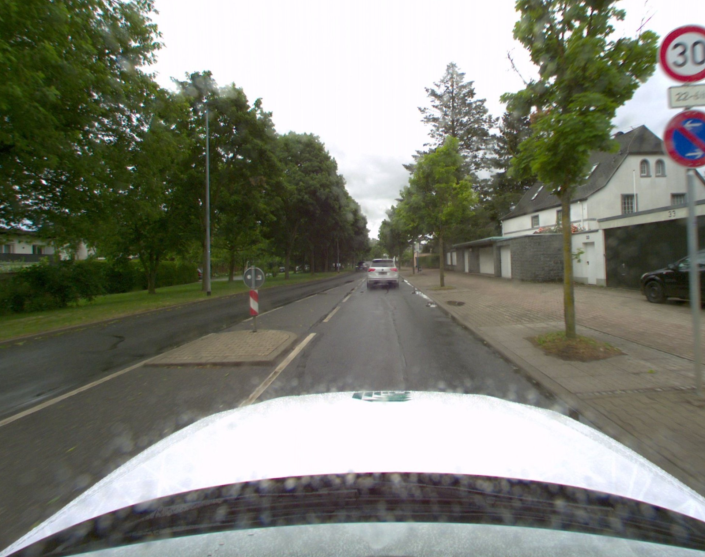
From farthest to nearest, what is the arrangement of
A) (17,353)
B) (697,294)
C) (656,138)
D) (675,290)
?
(675,290) > (697,294) > (17,353) > (656,138)

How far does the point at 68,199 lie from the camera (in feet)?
48.0

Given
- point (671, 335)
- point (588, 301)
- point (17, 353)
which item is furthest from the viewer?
point (588, 301)

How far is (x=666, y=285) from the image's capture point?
8437 mm

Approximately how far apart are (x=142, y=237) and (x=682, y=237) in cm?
2744

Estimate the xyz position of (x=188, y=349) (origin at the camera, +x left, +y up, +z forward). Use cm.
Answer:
(266, -114, 613)

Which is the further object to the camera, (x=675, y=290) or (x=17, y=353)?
(x=675, y=290)

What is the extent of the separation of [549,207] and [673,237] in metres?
18.8

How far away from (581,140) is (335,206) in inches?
983

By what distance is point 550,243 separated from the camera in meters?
17.4

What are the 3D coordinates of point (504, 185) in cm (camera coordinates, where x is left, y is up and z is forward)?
(-2023, 1207, 4483)

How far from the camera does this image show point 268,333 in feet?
23.7

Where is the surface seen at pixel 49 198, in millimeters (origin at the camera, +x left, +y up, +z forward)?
(10062, 2670, 12502)

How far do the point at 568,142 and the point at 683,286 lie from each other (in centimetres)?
648

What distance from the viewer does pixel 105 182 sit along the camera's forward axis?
531 inches

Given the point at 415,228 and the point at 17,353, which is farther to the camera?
the point at 415,228

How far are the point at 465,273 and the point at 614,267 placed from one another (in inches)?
572

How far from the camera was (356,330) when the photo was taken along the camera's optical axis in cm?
781

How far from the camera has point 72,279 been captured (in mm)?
16179

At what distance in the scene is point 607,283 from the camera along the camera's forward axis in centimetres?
1478

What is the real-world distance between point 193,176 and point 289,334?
1392cm

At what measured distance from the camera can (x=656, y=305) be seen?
840 centimetres

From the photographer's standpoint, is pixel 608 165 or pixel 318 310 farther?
pixel 608 165
